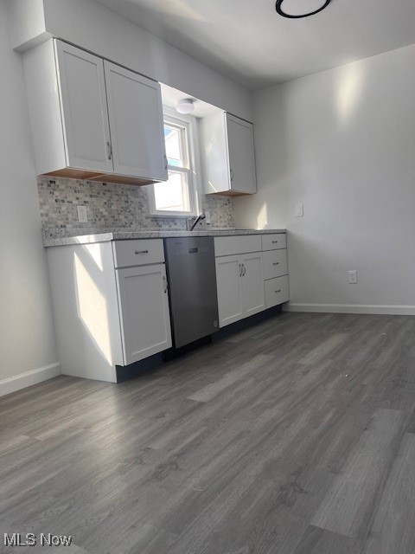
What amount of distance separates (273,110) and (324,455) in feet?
11.7

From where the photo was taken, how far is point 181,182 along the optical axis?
3.72 metres

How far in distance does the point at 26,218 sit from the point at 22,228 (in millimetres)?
65

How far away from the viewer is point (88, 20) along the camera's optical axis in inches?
95.7

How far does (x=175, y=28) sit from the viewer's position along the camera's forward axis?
282 cm

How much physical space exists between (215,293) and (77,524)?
6.52 ft

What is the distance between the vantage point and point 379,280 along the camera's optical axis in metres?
3.62

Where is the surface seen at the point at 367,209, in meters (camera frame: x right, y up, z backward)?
(1.46, 0.62, -3.62)

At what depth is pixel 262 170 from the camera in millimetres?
4191

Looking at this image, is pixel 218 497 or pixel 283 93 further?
pixel 283 93

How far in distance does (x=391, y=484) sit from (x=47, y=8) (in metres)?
2.72

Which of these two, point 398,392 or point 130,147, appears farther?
point 130,147

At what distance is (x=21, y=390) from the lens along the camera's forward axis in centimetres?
228

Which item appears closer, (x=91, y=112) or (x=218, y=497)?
(x=218, y=497)

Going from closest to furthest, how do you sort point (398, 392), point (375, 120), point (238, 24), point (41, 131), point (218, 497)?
1. point (218, 497)
2. point (398, 392)
3. point (41, 131)
4. point (238, 24)
5. point (375, 120)

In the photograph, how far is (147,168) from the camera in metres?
2.81

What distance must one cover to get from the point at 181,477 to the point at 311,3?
9.35 ft

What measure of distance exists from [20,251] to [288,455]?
6.07 ft

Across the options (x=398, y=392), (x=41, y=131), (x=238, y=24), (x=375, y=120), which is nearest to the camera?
(x=398, y=392)

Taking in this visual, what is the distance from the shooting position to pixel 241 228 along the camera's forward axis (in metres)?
4.38

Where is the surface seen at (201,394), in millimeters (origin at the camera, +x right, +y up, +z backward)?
(-28, -590, -2004)

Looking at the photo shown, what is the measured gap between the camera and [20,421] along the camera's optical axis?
1840 mm

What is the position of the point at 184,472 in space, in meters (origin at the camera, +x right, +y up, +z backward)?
(-0.08, -0.65, -1.32)
